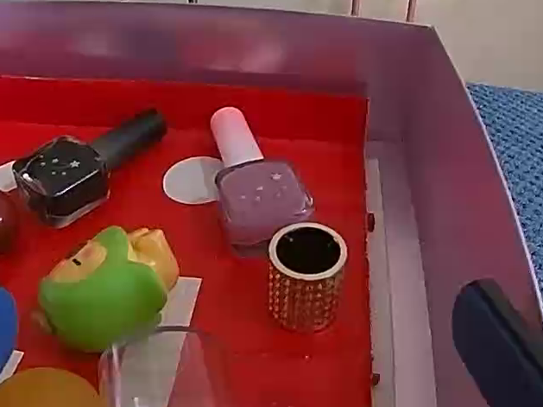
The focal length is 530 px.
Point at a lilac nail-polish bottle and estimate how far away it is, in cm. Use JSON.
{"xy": [262, 194], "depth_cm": 20.4}
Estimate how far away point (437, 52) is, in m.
0.218
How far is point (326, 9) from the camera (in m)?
1.342
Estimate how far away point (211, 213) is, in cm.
22.6
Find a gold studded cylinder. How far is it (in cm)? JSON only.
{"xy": [306, 252], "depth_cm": 17.7}
